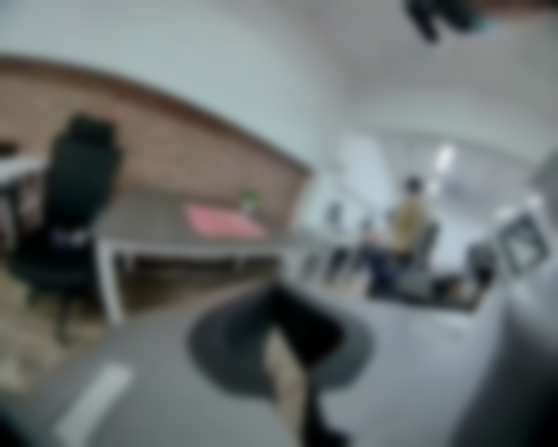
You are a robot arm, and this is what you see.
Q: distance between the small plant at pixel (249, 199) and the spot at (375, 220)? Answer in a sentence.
The spot at (375, 220) lies at a distance from the small plant at pixel (249, 199) of about 4.53 m.

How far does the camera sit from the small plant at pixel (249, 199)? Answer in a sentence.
Measured from the camera, the small plant at pixel (249, 199) is 1.32 m away.

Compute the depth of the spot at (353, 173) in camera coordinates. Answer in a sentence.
The estimated depth of the spot at (353, 173) from the camera is 2.47 m.

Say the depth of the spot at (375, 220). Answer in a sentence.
The camera is separated from the spot at (375, 220) by 4.39 m.

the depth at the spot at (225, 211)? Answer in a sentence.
The depth of the spot at (225, 211) is 1.06 m.

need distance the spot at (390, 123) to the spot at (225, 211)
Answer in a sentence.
Between the spot at (390, 123) and the spot at (225, 211), the distance is 1.97 m.

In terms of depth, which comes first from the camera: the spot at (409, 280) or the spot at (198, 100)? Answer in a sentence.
When the spot at (409, 280) and the spot at (198, 100) are compared by distance to the camera, the closer is the spot at (409, 280).

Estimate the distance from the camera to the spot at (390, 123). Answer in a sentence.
By my estimate, the spot at (390, 123) is 1.30 m from the camera.

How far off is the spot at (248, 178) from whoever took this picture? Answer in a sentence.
The spot at (248, 178) lies at roughly 1.44 m from the camera.

